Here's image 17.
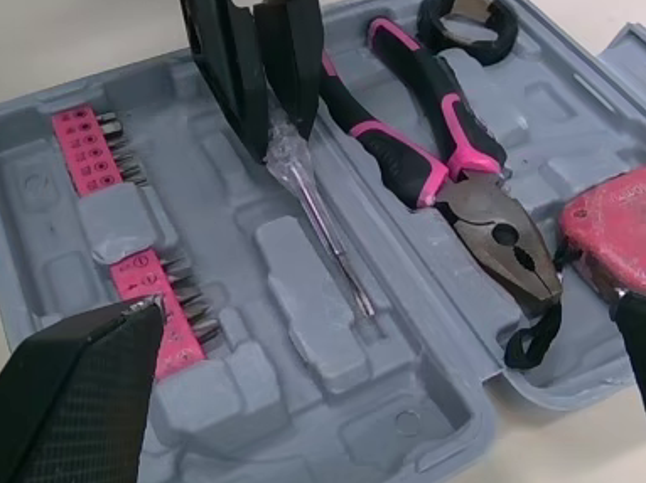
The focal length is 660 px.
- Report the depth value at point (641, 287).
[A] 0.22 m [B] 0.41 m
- [A] 0.22 m
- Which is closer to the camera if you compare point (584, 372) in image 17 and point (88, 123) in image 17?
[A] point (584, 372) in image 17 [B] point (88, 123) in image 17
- [A] point (584, 372) in image 17
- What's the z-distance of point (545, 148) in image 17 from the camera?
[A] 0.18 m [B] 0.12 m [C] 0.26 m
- [C] 0.26 m
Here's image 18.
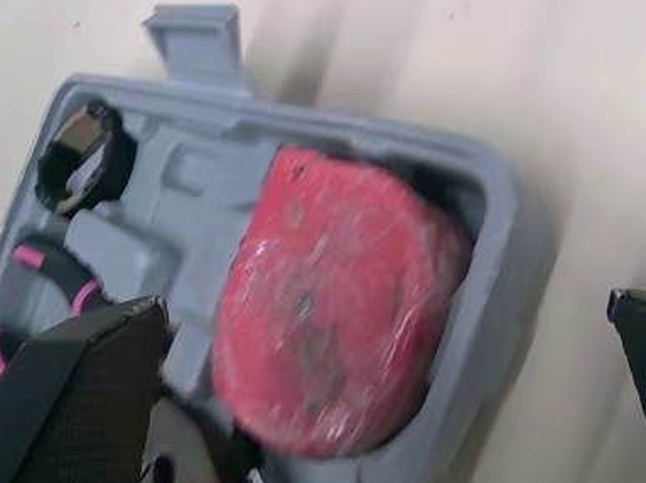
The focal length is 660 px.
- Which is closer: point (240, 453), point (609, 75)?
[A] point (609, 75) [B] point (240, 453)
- [A] point (609, 75)
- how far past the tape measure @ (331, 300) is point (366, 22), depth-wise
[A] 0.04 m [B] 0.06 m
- [A] 0.04 m
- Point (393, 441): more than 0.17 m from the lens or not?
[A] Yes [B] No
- [B] No
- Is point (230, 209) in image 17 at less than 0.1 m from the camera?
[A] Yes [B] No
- [B] No
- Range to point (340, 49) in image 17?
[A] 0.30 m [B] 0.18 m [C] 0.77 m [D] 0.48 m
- [A] 0.30 m
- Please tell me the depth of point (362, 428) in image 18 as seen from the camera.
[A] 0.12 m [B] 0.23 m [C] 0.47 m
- [A] 0.12 m
